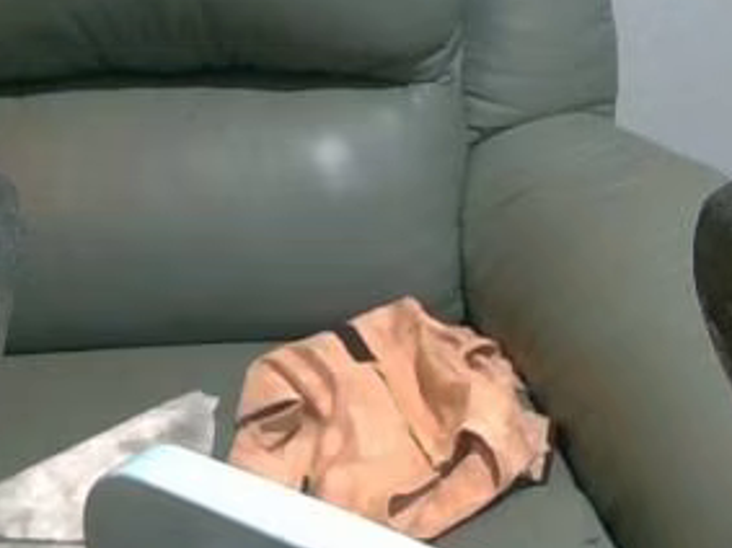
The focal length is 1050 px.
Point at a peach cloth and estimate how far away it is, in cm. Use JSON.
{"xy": [381, 417], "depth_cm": 80.3}
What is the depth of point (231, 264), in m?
0.96
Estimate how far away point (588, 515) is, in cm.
69.7
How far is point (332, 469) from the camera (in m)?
0.77
